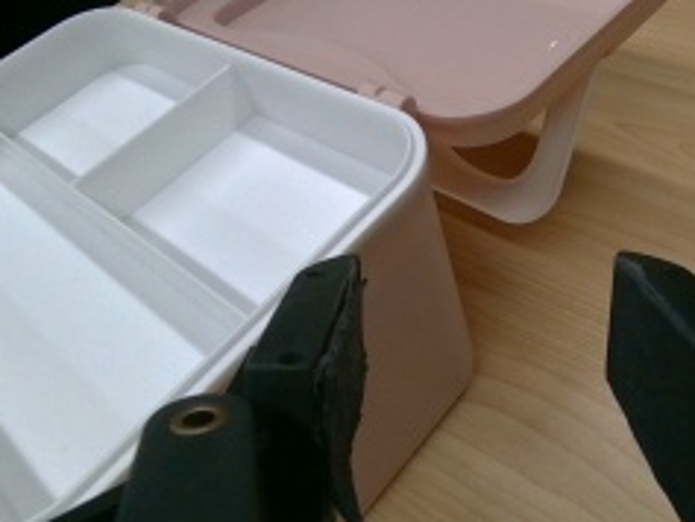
Which one is deeper in the image, the point at column 212, row 230 or the point at column 450, row 57?
Options: the point at column 450, row 57 | the point at column 212, row 230
=> the point at column 450, row 57
How far does the camera sit from the tray @ column 36, row 259?
Options: 0.136 m | 0.252 m
=> 0.252 m
How far does the camera sit from the point at column 426, row 412?
Options: 0.255 m | 0.462 m
=> 0.255 m
What's the range from the camera to the point at column 479, row 388?
Options: 0.733 m | 0.170 m | 0.451 m | 0.277 m
=> 0.277 m
Determine whether the point at column 585, row 385 is located at a distance greater than 0.13 m from the camera.
Options: Yes | No
=> Yes
How far away from the viewer does the point at column 230, row 165 sit?
Options: 0.251 m | 0.454 m | 0.139 m
=> 0.251 m
From where this photo was taken, how far away is the point at column 282, row 203?
Options: 0.095 m | 0.229 m | 0.148 m
=> 0.229 m
How far is it from the tray @ column 36, row 259 over to the point at column 230, row 165?
Options: 0.041 m | 0.078 m | 0.021 m | 0.149 m
=> 0.078 m
